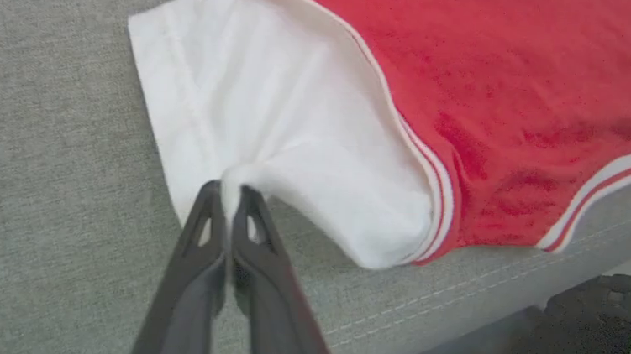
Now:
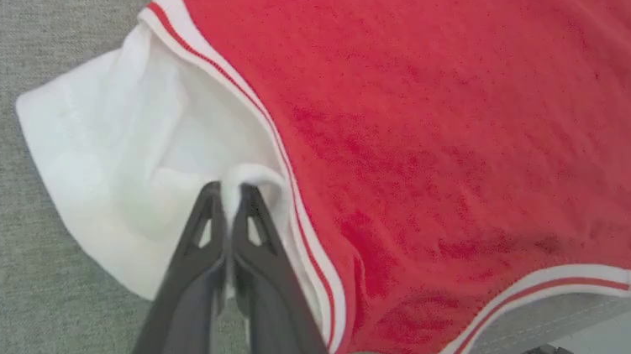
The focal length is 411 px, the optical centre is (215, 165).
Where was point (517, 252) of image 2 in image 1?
[599, 139]
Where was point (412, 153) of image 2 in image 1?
[480, 57]
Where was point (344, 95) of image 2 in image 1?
[408, 15]
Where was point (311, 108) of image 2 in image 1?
[382, 28]
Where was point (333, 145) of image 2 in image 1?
[409, 57]
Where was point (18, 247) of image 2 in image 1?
[157, 170]
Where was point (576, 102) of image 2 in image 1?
[621, 1]
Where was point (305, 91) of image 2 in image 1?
[374, 15]
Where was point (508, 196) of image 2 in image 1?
[578, 88]
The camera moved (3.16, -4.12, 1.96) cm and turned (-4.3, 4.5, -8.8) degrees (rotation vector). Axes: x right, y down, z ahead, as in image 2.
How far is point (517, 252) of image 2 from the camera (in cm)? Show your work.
Same point in image 1: (599, 139)
Lens distortion: too large to triangulate
Depth ≈ 18.9 cm
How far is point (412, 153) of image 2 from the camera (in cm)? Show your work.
Same point in image 1: (480, 57)
Lens distortion: small
With the camera's turn undone = (480, 57) rotated by (4.3, -4.5, 8.8) degrees = (456, 68)
Shift in y = 68 - 153 = -85 px
Pixels from centre = 68 - 165 = -97 px
Depth = (focal length × move down - pixels from centre × move ahead) / shift = (411 × (-4.12) - (-97) × 1.96) / (-85) = (-1693.32 - (-190.12)) / (-85) = -1503.2 / (-85) = 17.7 cm
